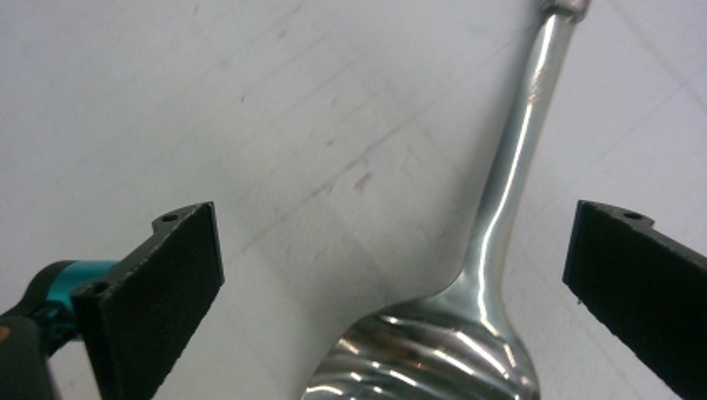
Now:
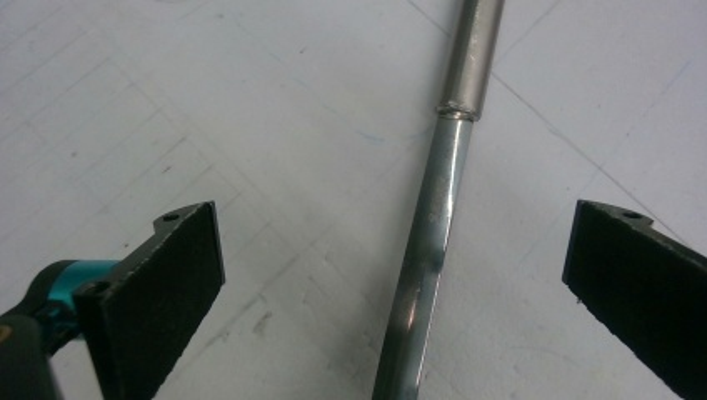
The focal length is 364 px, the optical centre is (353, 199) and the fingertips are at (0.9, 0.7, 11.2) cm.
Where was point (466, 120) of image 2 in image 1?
[569, 20]
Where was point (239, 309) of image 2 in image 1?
[342, 167]
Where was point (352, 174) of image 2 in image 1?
[455, 60]
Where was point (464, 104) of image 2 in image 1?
[570, 3]
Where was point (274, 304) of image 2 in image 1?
[374, 166]
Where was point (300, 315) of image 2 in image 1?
[397, 179]
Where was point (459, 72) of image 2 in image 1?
out of view
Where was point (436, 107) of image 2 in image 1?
[543, 3]
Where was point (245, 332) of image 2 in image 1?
[347, 188]
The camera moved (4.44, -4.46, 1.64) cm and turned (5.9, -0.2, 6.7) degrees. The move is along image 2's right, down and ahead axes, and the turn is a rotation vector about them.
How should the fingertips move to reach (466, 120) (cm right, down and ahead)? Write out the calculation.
Same point in image 1: (569, 20)
Lens distortion: small
With the camera's turn undone = (569, 20) rotated by (-5.9, 0.2, -6.7) degrees = (541, 42)
Shift in y = 42 - 120 = -78 px
Pixels from centre = 42 - 199 = -157 px
Depth = (focal length * move down - pixels from centre * move ahead) / shift = (364 * (-4.46) - (-157) * 1.64) / (-78) = (-1623.44 - (-257.48)) / (-78) = -1365.96 / (-78) = 17.5 cm
Right of the camera = (x - centre x) * depth / focal length = (466 - 353) * 17.5 / 364 = 5.4 cm
Down from the camera = (y - centre y) * depth / focal length = (120 - 199) * 17.5 / 364 = -3.8 cm
Offset = (right, down, depth) - fingertips = (5.4, -3.8, 17.5) - (0.9, 0.7, 11.2) = (4.5, -4.5, 6.3) cm
Is that point where the fingertips would close? no
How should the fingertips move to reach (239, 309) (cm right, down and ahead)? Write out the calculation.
Same point in image 1: (342, 167)
Lens distortion: small
With the camera's turn undone = (342, 167) rotated by (-5.9, 0.2, -6.7) degrees = (342, 206)
Shift in x = 342 - 239 = 103 px
Pixels from centre = 342 - 353 = -11 px
Depth = (focal length * move right - pixels from centre * move ahead) / shift = (364 * 4.44 - (-11) * 1.64) / 103 = (1616.16 - (-18.04)) / 103 = 1634.2 / 103 = 15.9 cm
Right of the camera = (x - centre x) * depth / focal length = (239 - 353) * 15.9 / 364 = -5.0 cm
Down from the camera = (y - centre y) * depth / focal length = (309 - 199) * 15.9 / 364 = 4.8 cm
Offset = (right, down, depth) - fingertips = (-5.0, 4.8, 15.9) - (0.9, 0.7, 11.2) = (-5.9, 4.1, 4.7) cm
Is that point where the fingertips would close? no
